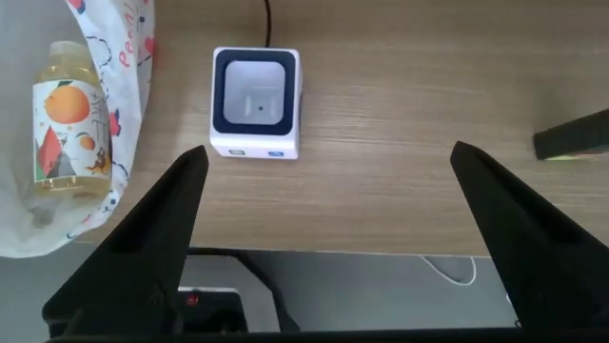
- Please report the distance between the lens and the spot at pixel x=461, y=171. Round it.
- 4 inches.
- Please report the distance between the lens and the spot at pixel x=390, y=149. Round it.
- 15 inches.
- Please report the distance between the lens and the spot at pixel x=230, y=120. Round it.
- 13 inches.
